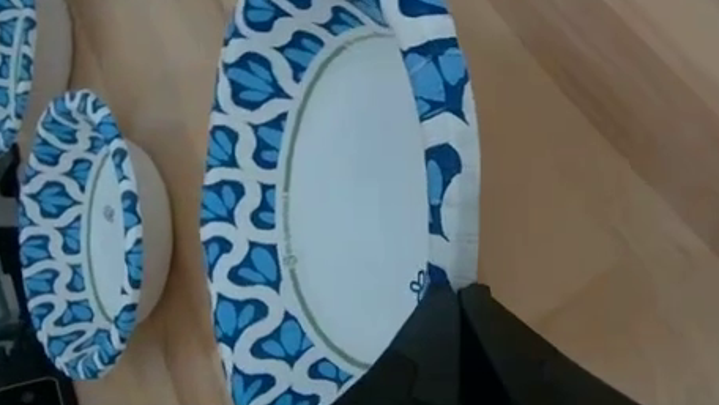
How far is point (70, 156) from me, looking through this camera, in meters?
0.382
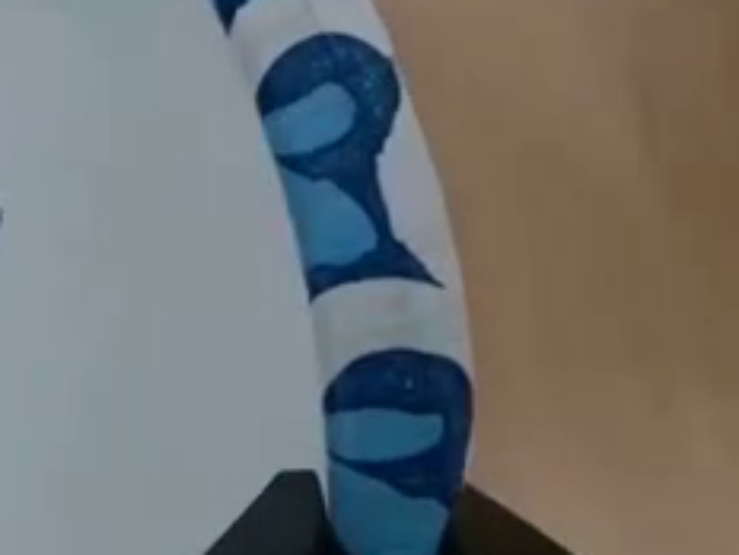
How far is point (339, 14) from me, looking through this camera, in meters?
0.083
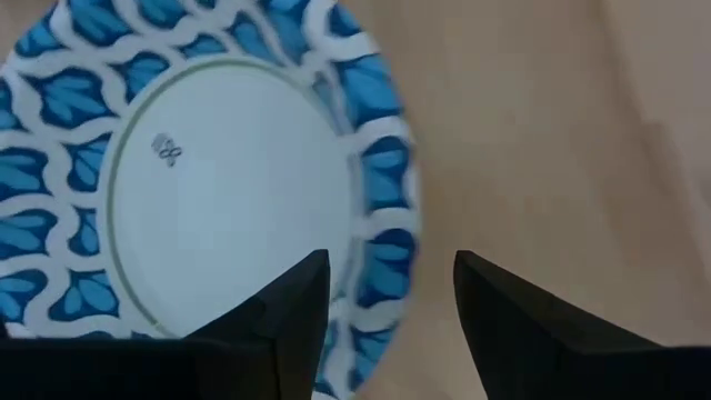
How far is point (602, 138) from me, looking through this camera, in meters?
0.126
